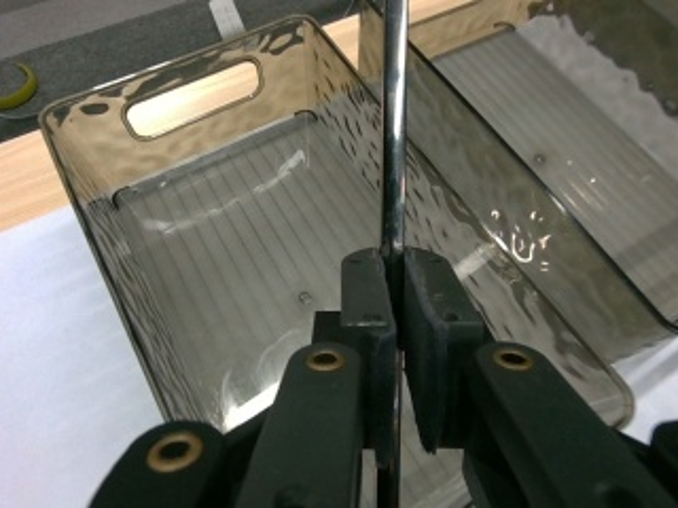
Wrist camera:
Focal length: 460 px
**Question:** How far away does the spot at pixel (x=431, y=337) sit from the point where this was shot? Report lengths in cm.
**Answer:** I'd estimate 7.9cm.

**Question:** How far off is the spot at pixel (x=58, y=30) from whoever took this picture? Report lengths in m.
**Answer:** Looks like 1.479m.

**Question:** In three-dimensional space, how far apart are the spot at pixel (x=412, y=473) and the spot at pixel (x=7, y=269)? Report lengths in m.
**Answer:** I get 0.257m.

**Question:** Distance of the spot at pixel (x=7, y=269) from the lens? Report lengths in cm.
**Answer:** It's roughly 27.6cm from the lens.

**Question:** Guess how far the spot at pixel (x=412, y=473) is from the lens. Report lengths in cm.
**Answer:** Approximately 22.4cm.

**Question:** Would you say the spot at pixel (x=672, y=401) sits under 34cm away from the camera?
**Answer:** yes

